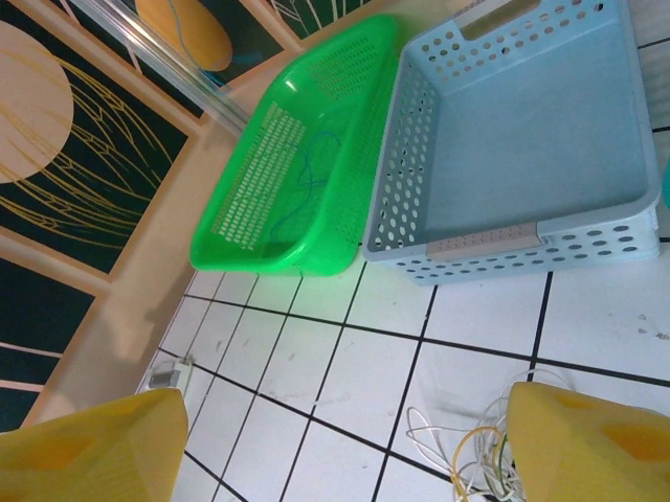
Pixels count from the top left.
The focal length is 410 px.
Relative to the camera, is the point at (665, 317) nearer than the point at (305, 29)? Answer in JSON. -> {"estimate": true}
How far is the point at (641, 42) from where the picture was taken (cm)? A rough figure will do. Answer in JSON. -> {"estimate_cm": 37}
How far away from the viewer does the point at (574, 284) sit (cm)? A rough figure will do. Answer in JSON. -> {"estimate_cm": 31}
